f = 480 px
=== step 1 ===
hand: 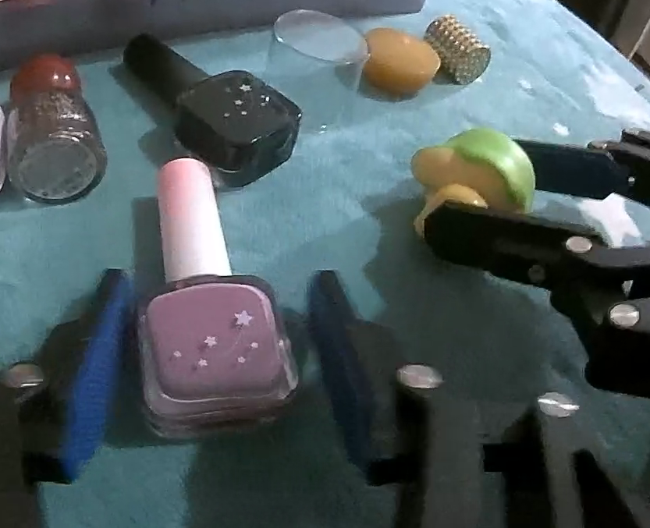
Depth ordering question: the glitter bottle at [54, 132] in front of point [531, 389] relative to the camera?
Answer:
yes
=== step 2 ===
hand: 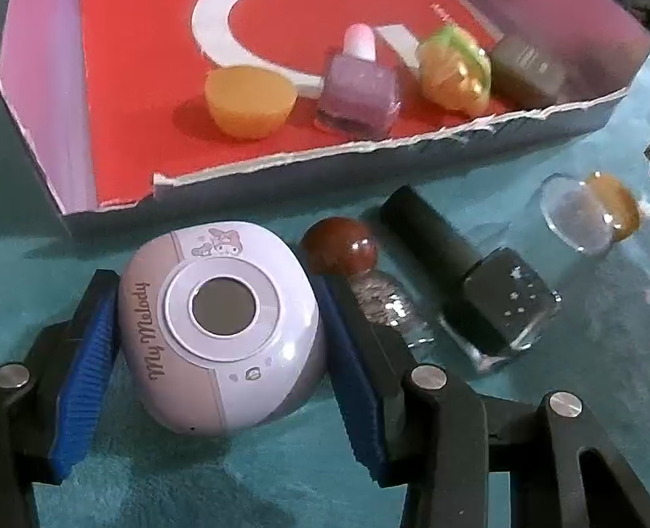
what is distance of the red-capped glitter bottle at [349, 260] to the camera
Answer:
The camera is 5.8 inches from the red-capped glitter bottle at [349, 260].
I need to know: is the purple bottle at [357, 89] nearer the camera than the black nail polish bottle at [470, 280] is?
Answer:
no
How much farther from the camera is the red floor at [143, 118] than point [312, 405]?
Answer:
by 1.5 inches
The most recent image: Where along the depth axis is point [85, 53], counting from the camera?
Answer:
Around 7.8 inches.
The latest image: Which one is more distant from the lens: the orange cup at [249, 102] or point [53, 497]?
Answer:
The more distant is the orange cup at [249, 102].
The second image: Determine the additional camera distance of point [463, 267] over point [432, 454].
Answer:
By about 3.7 inches.
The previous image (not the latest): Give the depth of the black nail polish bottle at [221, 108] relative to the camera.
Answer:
That's 5.7 inches.
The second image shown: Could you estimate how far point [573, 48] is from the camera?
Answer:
About 10.5 inches.
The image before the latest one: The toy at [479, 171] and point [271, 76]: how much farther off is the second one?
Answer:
Something like 1.0 inches.
